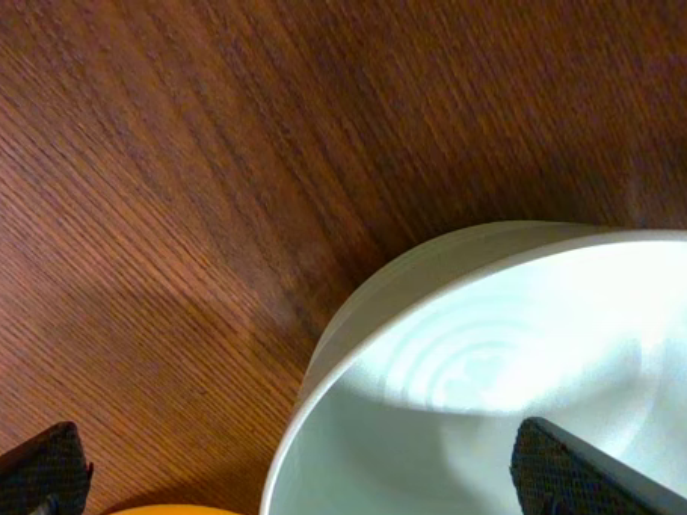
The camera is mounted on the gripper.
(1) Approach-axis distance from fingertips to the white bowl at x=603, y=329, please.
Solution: 39 mm
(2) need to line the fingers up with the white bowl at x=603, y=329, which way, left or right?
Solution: right
